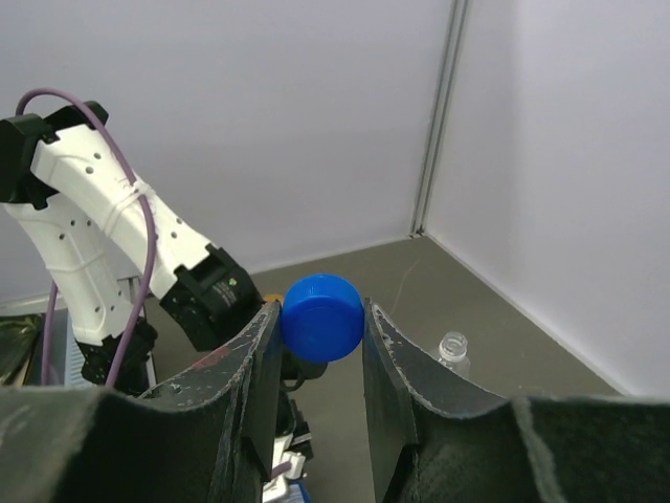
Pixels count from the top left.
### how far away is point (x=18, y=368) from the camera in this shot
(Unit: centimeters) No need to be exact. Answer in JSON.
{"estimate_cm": 62}

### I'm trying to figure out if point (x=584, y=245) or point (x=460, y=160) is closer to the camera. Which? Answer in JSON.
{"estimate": "point (x=584, y=245)"}

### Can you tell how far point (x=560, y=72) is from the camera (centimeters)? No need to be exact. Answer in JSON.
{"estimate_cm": 72}

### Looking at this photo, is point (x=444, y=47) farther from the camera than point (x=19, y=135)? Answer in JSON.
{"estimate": true}

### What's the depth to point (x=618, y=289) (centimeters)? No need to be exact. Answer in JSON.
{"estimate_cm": 71}

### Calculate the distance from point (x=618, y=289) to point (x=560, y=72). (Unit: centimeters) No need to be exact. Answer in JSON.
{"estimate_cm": 40}

